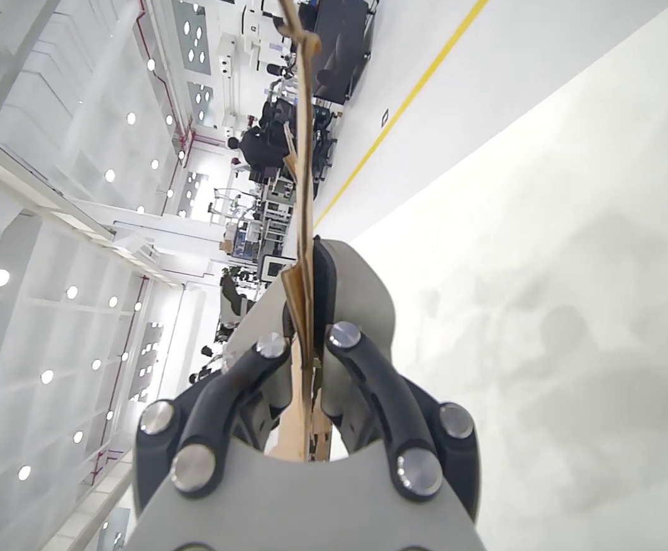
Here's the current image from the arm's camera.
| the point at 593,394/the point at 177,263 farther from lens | point at 177,263 |
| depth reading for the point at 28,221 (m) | 4.08 |
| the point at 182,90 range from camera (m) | 6.65 |
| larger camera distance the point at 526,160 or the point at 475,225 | point at 475,225 |
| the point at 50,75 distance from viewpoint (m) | 3.46 |
